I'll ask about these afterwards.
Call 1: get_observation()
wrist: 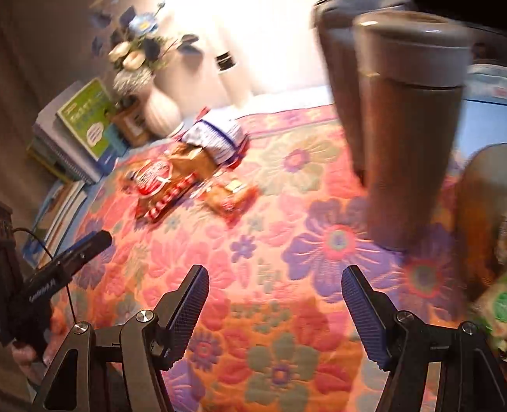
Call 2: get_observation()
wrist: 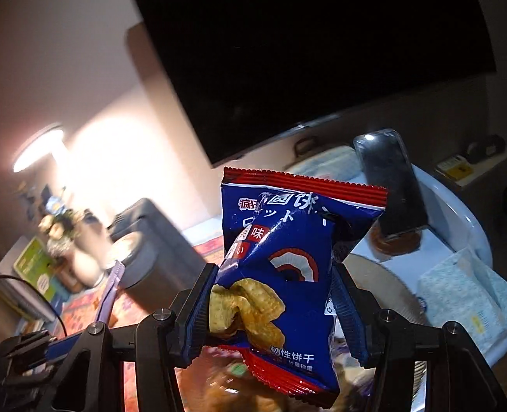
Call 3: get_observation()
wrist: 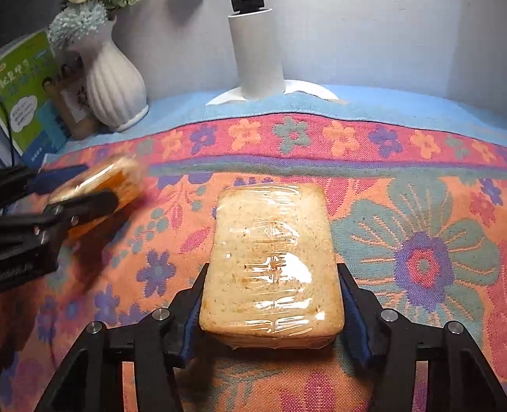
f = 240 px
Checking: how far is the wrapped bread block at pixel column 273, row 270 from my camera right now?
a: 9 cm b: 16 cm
a
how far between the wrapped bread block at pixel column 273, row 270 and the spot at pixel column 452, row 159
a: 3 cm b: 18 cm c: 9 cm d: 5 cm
b
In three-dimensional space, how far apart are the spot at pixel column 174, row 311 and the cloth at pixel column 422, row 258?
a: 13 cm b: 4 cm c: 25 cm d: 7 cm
a
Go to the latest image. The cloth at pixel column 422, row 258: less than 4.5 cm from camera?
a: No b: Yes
a
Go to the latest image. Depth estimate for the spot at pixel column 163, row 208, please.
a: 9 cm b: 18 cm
b
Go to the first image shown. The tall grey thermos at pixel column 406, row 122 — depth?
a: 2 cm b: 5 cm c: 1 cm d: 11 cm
d
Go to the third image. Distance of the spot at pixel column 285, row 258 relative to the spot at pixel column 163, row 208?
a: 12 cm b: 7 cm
a
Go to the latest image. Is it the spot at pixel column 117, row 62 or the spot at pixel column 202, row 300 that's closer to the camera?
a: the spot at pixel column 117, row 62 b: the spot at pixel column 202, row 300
b
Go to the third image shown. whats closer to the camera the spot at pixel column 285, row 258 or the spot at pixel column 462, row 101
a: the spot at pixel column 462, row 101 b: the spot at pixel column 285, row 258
b
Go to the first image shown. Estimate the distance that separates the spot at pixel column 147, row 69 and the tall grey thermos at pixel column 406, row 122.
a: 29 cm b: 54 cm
b
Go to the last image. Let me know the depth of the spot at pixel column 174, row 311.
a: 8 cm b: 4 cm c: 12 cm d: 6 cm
a
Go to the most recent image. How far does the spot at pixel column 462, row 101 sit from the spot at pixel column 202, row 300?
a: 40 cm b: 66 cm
a
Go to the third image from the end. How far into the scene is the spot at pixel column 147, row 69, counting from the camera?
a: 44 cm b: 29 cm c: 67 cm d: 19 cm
a
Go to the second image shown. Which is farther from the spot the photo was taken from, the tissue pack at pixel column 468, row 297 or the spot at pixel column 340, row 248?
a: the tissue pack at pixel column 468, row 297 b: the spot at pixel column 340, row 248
a
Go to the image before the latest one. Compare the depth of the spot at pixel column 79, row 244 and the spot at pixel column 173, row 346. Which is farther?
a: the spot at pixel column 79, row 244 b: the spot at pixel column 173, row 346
a
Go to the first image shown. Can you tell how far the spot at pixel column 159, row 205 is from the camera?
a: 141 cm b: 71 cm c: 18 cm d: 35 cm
d
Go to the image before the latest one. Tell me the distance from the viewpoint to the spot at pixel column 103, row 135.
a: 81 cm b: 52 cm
b
